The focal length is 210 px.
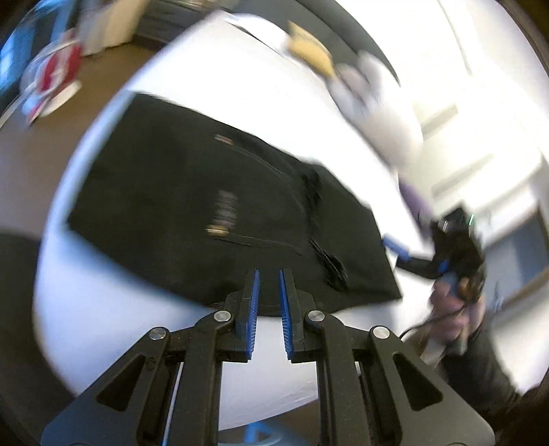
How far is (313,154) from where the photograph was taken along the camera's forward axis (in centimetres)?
54.7

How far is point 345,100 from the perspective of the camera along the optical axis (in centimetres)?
130.4

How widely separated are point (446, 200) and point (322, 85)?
222.9 cm

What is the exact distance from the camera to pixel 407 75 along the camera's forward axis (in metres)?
1.60

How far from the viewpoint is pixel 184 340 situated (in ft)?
0.23

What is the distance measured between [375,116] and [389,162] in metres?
0.40

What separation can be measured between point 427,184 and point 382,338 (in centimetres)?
313.7

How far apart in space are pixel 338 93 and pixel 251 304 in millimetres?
1727

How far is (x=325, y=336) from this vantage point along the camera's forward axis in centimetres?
6.8

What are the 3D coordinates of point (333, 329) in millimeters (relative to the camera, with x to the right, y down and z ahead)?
(23, 39, 72)

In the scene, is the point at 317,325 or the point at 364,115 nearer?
the point at 317,325

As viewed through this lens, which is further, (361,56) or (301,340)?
(361,56)

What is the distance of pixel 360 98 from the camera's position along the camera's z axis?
122.2 cm

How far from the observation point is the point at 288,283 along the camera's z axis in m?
0.11

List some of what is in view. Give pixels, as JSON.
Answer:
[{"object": "floor", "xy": [41, 137]}, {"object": "black jeans", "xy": [220, 206]}, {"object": "round white table", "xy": [113, 326]}]

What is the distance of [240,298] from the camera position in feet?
0.31

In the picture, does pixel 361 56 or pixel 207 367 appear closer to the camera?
pixel 207 367

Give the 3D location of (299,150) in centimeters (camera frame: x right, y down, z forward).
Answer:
(6.7, -19.3, 50.8)
